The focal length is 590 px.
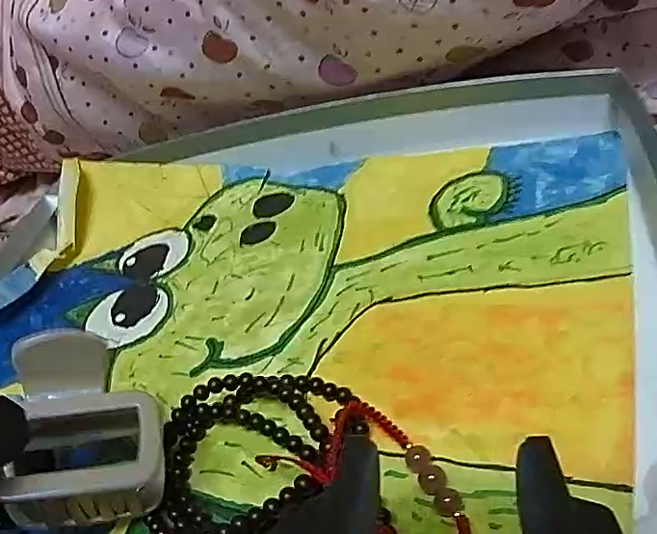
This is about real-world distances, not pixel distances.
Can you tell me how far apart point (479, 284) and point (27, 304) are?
0.849 feet

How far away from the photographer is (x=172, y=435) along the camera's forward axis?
0.204 m

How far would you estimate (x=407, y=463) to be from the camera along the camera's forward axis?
16.9 cm

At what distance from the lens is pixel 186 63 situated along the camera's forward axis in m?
0.302

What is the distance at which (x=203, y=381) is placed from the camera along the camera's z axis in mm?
228

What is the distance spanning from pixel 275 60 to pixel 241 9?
33mm

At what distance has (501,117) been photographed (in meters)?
0.277

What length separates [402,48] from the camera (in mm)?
269

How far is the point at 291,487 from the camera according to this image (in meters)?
0.174

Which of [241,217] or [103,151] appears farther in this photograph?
[103,151]

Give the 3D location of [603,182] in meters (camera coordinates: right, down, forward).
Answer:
(0.116, -0.038, 0.233)

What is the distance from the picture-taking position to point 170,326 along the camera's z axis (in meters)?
0.263

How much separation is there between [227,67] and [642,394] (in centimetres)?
25.1

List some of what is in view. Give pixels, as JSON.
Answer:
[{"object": "dark bead bracelet", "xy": [235, 451]}]

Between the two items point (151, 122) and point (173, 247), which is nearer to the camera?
point (173, 247)

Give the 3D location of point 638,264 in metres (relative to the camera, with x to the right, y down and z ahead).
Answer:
(0.113, -0.002, 0.198)

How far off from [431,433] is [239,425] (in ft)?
0.227

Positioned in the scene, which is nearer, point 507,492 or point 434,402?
point 507,492
